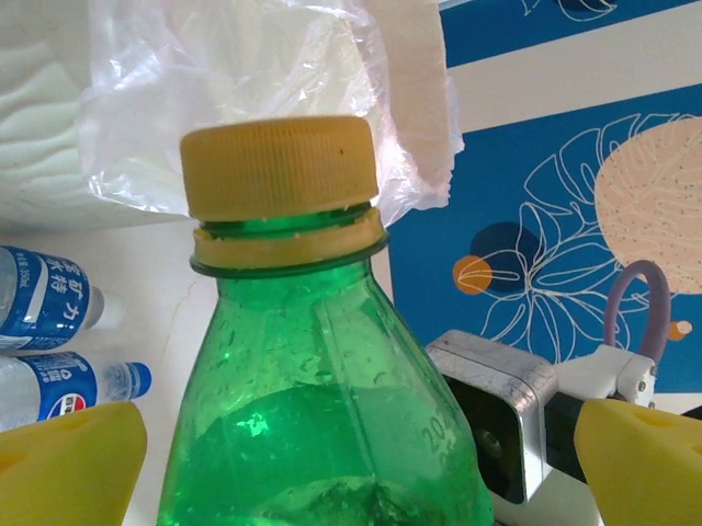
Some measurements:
Query: Guess how far pixel <563, 96> is from the lens. Report lengths in metres. Roughly is fine. Number only.
Result: 0.64
Query: Pixel <667, 67> — depth in metres? Roughly is fine. Number only.
Result: 0.59
Query: Q: distance between pixel <667, 67> and pixel <563, 96> in metres? Roughly is fine. Number only.
Result: 0.13
Query: Tell me: pixel <235, 84> or pixel <280, 285>, which is nearer the camera?
Result: pixel <280, 285>
Query: Estimate depth: pixel <512, 122>. Report lengths in metres. Roughly is fine. Number only.
Result: 0.66
Query: Give me the range from the camera to pixel <68, 350>. Report lengths in metres. Roughly is fine. Number only.
Result: 0.33
Query: How far does the camera sit from pixel <627, 32> in metres? Roughly is fine. Number only.
Result: 0.61
